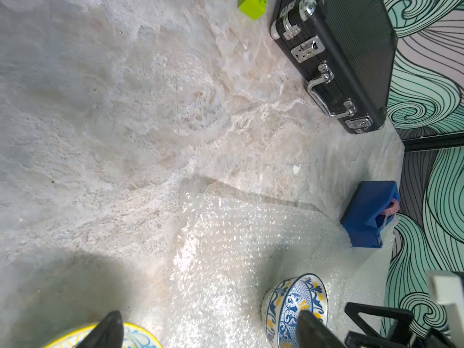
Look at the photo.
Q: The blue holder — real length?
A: about 158 mm
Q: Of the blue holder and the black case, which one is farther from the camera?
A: the blue holder
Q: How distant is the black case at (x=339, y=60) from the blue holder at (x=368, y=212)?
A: about 292 mm
